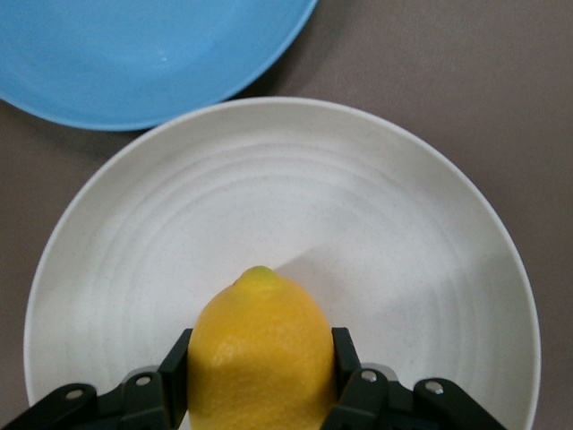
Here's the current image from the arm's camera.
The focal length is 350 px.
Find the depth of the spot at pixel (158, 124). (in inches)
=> 5.7
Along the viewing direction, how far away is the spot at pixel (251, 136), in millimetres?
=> 154
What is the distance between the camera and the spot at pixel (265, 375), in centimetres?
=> 11.5
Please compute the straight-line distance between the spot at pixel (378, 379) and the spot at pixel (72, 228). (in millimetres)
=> 132
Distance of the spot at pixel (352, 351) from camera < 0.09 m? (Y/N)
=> N
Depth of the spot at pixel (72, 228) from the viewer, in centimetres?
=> 14.3
